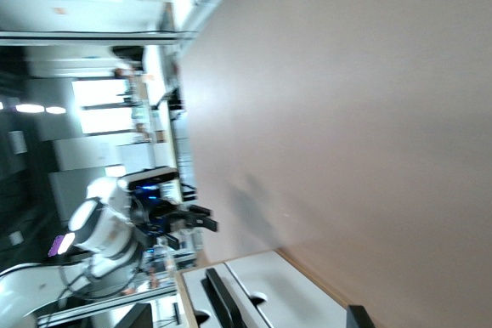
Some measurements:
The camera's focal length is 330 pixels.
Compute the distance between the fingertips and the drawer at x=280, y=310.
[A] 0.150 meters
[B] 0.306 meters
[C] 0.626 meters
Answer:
[B] 0.306 meters
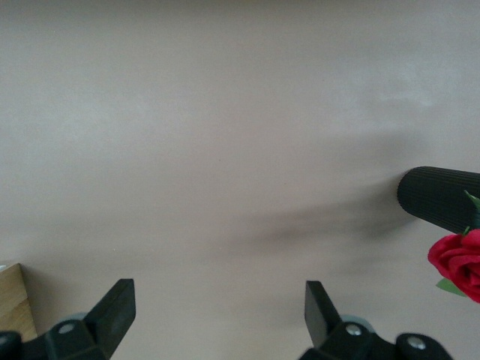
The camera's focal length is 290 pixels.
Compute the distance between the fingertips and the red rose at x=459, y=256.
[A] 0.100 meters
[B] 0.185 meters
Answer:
[B] 0.185 meters
